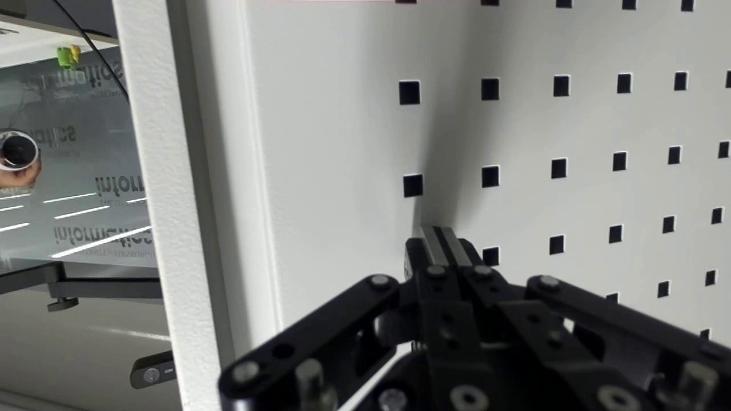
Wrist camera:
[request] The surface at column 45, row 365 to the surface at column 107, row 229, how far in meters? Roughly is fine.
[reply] 1.2 meters
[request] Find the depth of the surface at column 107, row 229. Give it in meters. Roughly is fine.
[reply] 2.2 meters
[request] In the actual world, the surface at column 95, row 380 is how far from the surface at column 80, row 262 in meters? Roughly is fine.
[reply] 0.8 meters
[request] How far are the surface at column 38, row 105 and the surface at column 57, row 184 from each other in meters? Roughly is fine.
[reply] 0.5 meters
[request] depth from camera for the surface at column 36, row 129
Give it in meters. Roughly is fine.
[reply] 2.3 meters
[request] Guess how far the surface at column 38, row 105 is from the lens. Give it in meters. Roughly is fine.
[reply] 2.3 meters
